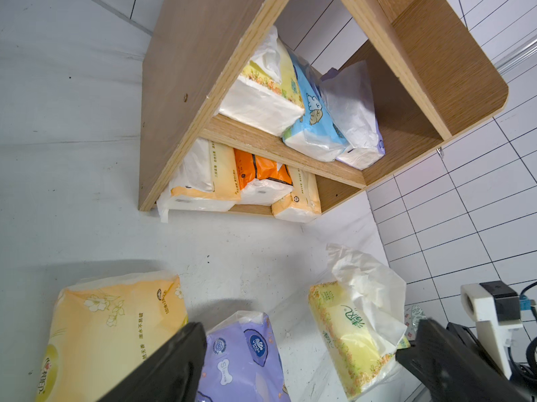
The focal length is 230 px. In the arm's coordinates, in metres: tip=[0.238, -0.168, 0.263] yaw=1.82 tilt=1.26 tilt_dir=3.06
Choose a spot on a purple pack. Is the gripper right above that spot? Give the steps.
Purple pack: at (243, 376)
Where the gripper would land: (131, 362)
Gap right in the image ≈ 0.099 m
Gap up in the image ≈ -0.010 m
Image right, in the arm's axes = (cos(yaw), sin(yaw)) = (cos(1.82), sin(1.82)) = (-0.247, 0.969)
Image up, in the arm's axes = (-sin(yaw), cos(yaw)) = (-0.969, -0.247)
Move = gap right * image right + gap up * image up = 0.099 * (-0.247, 0.969) + (-0.010) * (-0.969, -0.247) = (-0.015, 0.098) m
New position = tip + move = (0.238, -0.168) + (-0.015, 0.098) = (0.223, -0.070) m
Distance to move = sqrt((-0.015)^2 + 0.098^2) = 0.099 m
Lined up (within 0.02 m)? 0.099 >= 0.02, so no
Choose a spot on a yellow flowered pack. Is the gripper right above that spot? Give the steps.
Yellow flowered pack: at (115, 317)
Where the gripper would land: (131, 362)
Gap right in the image ≈ -0.036 m
Gap up in the image ≈ 0.029 m
Image right, in the arm's axes = (cos(yaw), sin(yaw)) = (cos(1.82), sin(1.82)) = (-0.247, 0.969)
Image up, in the arm's axes = (-sin(yaw), cos(yaw)) = (-0.969, -0.247)
Move = gap right * image right + gap up * image up = -0.036 * (-0.247, 0.969) + 0.029 * (-0.969, -0.247) = (-0.019, -0.042) m
New position = tip + move = (0.238, -0.168) + (-0.019, -0.042) = (0.219, -0.210) m
Distance to move = sqrt((-0.019)^2 + (-0.042)^2) = 0.046 m
Lined up (within 0.02 m)? 0.046 >= 0.02, so no
